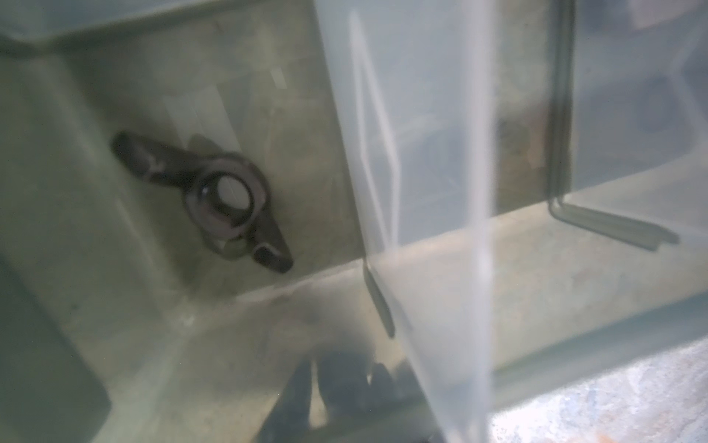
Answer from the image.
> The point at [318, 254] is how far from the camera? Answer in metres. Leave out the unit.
0.079
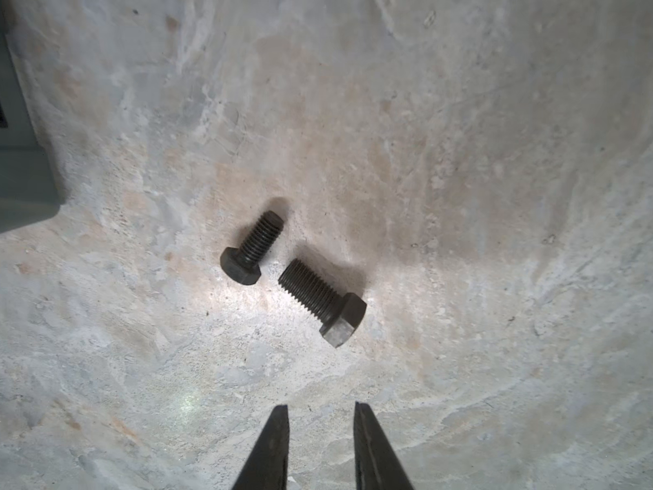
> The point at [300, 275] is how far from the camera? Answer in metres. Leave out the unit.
0.124
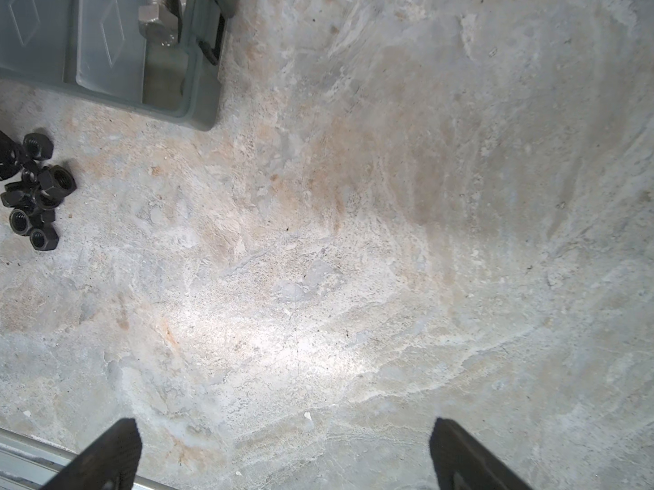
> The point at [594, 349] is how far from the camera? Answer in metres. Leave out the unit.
0.216
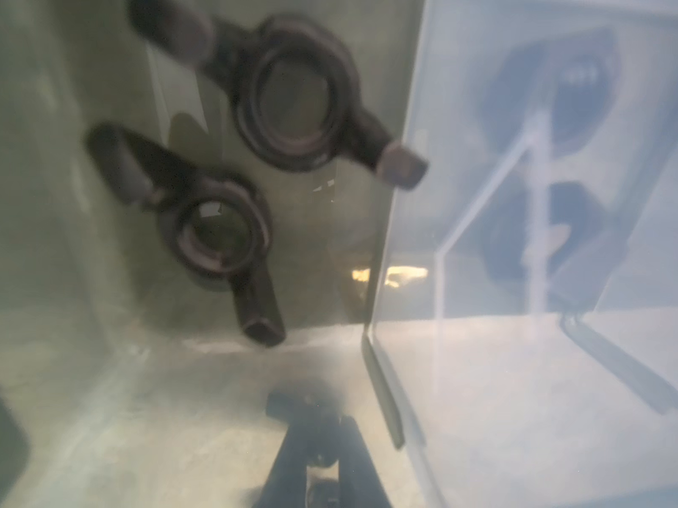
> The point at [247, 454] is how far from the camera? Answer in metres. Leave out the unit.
0.096
